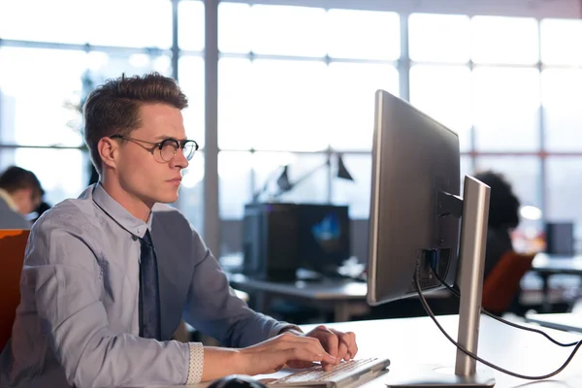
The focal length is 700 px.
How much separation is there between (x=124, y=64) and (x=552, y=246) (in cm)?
514

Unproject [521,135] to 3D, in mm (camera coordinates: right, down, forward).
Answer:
(3226, -822, 9766)

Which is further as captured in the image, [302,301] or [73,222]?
[302,301]

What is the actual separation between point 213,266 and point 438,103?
8174 millimetres

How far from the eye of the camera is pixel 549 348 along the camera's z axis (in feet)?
5.32

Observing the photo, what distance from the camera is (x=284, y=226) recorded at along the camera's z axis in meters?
4.36

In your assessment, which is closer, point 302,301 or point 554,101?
point 302,301

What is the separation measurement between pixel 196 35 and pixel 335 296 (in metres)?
5.25

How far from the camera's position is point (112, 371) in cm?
122

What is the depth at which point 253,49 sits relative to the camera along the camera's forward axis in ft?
28.8

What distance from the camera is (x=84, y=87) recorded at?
773 centimetres

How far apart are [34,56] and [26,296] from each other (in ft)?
22.8

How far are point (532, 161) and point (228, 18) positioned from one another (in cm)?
466

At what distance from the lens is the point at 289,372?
134 cm

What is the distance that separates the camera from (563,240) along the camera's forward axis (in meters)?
7.00

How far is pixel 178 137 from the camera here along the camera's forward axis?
63.7 inches

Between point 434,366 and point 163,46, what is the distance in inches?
285

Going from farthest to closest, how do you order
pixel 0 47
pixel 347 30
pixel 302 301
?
pixel 347 30 → pixel 0 47 → pixel 302 301

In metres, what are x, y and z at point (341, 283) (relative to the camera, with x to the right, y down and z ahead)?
(0.31, 0.55, 4.28)

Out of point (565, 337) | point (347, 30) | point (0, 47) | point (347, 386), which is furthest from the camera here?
point (347, 30)

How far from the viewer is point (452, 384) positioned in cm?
121

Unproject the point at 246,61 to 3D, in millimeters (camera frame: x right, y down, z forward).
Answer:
(-554, -1661, 8750)

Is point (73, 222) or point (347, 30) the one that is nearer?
point (73, 222)
